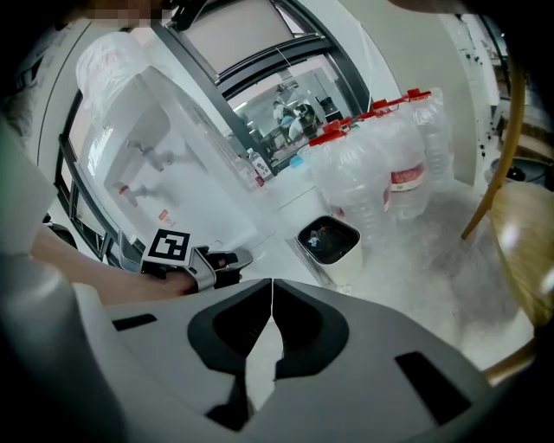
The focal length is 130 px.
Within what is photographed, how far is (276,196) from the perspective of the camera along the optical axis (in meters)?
0.62

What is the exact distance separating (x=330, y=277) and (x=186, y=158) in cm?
54.0

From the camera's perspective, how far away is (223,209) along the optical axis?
0.27 meters

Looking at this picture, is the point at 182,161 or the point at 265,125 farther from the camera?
the point at 265,125

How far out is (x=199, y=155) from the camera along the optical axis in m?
0.19

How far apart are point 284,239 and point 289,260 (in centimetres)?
8.5

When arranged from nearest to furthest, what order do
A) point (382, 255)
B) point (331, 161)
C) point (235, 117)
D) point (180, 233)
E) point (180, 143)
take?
point (180, 233), point (180, 143), point (331, 161), point (382, 255), point (235, 117)

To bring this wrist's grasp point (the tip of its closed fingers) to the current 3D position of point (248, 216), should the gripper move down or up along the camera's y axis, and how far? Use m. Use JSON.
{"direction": "up", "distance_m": 0.056}

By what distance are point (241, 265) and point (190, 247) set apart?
99mm

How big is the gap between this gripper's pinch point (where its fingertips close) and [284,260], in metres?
0.28

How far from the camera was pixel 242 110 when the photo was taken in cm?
76.8

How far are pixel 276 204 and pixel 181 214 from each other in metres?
0.44

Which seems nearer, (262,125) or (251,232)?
(251,232)

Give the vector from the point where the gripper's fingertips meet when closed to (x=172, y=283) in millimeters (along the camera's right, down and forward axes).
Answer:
(-127, 32, 26)

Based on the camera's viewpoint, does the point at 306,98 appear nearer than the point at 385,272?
No

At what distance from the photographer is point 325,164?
39.7 centimetres

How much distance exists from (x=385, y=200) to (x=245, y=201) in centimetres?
47.8

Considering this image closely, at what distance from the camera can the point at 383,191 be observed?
1.211ft

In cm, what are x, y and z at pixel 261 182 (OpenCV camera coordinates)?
(-7.4, -19.1, 67.6)

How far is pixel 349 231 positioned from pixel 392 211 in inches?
9.38

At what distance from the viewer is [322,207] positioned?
623mm

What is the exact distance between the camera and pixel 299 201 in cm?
62.2

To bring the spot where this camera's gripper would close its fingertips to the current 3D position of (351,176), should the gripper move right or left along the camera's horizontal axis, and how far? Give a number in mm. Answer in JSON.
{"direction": "right", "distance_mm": 236}

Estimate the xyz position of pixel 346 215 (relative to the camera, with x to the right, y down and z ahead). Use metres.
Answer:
(0.265, -0.008, 0.453)

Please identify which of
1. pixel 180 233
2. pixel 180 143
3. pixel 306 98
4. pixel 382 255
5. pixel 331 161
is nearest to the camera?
pixel 180 233

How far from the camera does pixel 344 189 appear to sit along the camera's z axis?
1.279 ft

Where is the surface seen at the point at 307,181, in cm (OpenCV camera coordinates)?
(15.0, -17.4, 59.2)
